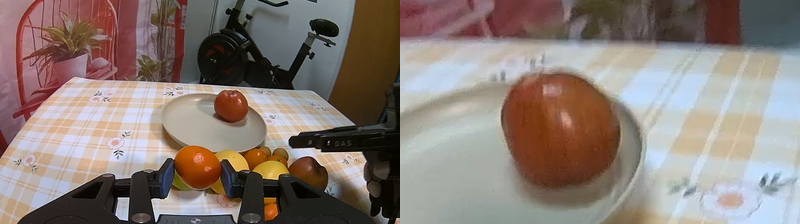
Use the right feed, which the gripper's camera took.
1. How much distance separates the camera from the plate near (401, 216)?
Roughly 31.2 cm from the viewpoint.
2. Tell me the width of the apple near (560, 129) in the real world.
I'd say 6.6 cm.
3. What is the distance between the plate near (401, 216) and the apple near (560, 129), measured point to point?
It comes to 11.0 cm.
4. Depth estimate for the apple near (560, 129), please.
Depth: 27.8 cm.
